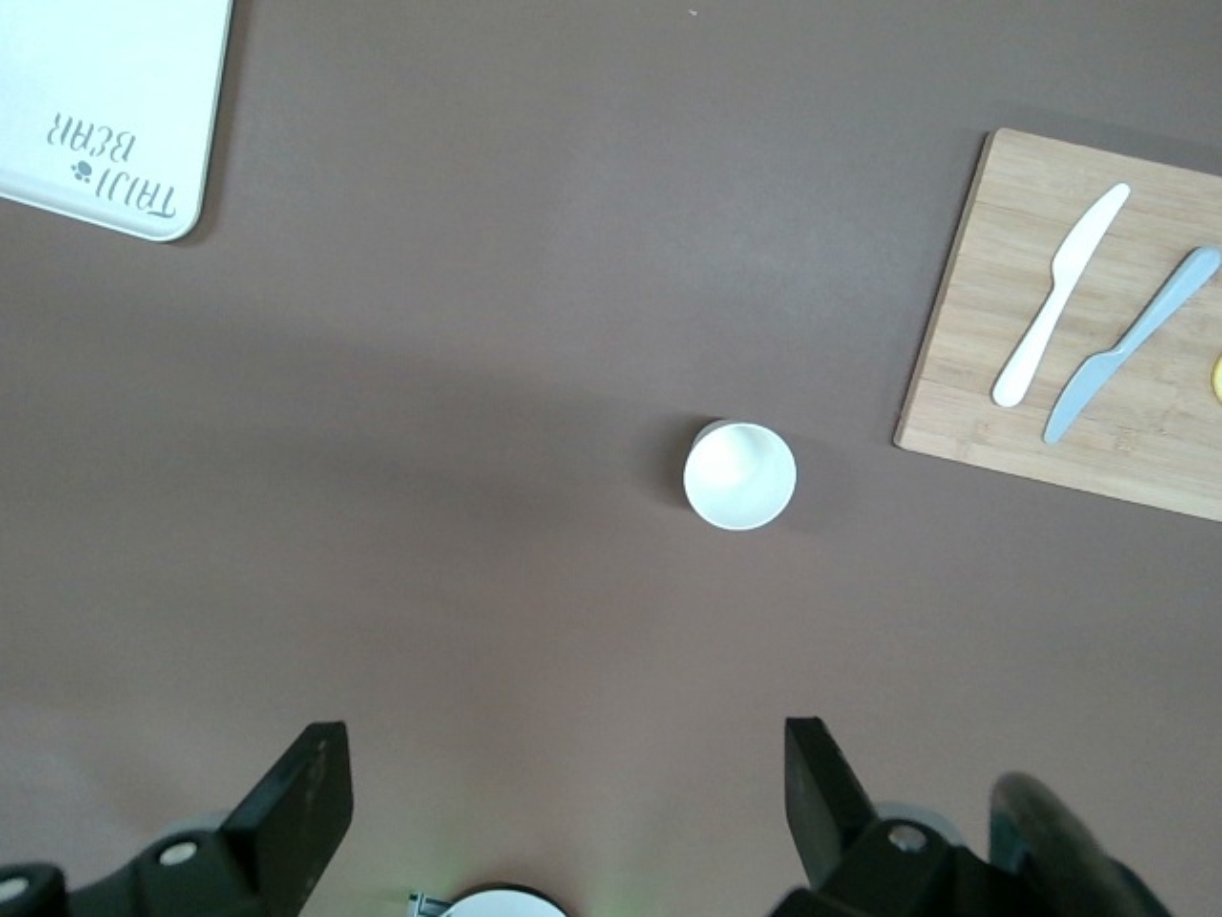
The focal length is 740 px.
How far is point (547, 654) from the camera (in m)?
0.633
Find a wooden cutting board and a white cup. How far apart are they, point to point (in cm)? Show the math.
Wooden cutting board: pixel (1142, 444), depth ≈ 56.4 cm
White cup: pixel (739, 472), depth ≈ 58.5 cm
Gap across the image ≈ 30.9 cm
Depth gap = 58.5 − 56.4 = 2.1 cm
Straight-line distance = √(gap across the image² + depth gap²) = √(30.9² + 2.1²) = 31.0 cm
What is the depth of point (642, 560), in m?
0.613
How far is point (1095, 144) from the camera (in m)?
0.533
